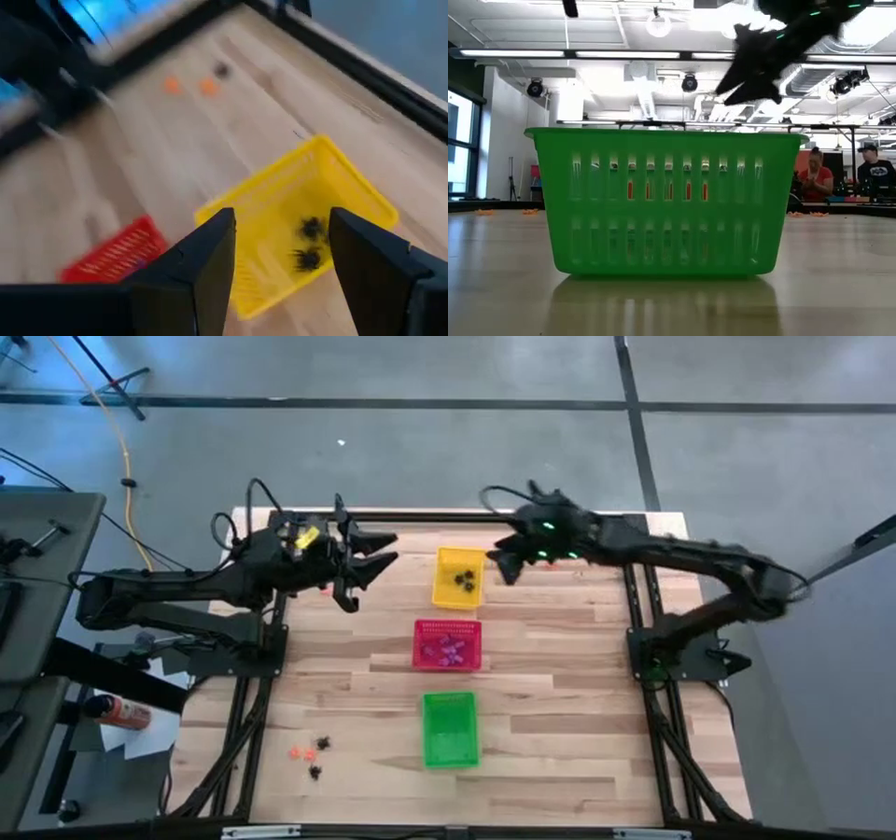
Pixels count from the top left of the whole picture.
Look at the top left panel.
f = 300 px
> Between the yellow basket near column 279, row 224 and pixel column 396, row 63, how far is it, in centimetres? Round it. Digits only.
147
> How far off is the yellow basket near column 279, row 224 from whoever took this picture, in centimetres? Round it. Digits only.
32
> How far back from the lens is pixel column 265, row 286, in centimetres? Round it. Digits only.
29
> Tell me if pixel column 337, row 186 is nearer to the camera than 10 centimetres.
no
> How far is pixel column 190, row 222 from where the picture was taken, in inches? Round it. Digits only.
14
